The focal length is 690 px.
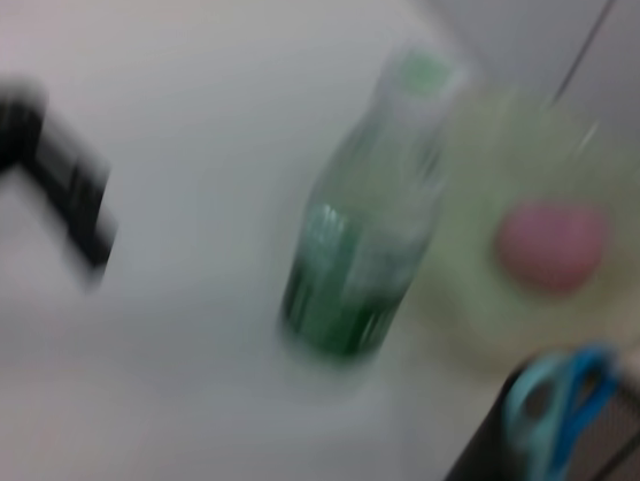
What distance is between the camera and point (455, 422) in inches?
14.69

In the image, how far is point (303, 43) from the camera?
0.615 meters

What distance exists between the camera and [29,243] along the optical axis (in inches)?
15.75

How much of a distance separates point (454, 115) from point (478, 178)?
4.9cm

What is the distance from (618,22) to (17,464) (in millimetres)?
439

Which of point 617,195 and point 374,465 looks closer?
point 374,465

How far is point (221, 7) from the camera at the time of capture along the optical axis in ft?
2.053

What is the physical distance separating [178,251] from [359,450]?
0.524 ft

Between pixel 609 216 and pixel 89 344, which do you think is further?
pixel 609 216

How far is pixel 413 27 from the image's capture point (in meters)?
0.675

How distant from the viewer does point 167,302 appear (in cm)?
38.9

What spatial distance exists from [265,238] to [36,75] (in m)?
0.219

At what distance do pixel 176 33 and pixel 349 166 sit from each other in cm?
35.4

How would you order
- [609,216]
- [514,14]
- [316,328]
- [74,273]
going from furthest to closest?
[514,14] > [609,216] > [74,273] > [316,328]

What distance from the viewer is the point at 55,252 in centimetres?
39.9

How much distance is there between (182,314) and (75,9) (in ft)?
1.062

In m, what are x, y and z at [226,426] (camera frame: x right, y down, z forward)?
(-0.046, 0.091, 0.343)

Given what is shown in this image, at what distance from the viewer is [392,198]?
11.37 inches

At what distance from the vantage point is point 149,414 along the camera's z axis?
0.340 m

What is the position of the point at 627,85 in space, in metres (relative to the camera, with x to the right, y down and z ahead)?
(0.204, -0.102, 0.467)

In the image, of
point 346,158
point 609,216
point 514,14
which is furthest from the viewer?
point 514,14

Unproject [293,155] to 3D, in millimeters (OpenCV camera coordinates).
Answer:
(-19, -62, 505)

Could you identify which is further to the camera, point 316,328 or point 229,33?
point 229,33
